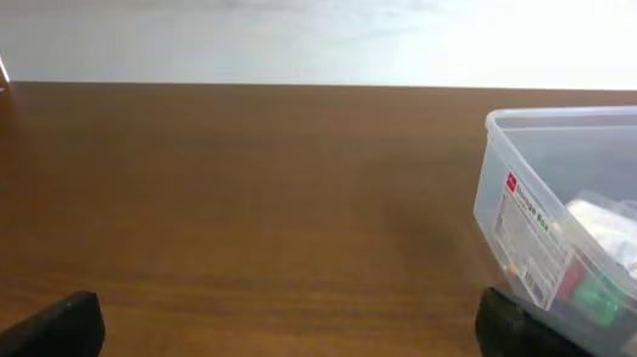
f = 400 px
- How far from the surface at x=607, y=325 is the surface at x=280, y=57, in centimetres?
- 50.9 cm
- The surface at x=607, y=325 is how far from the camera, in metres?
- 0.218 m
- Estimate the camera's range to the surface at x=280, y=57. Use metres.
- 0.600 m
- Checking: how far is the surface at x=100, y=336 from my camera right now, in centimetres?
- 9.3 cm
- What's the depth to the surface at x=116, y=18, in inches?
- 22.7 in
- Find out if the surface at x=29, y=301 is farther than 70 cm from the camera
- nope
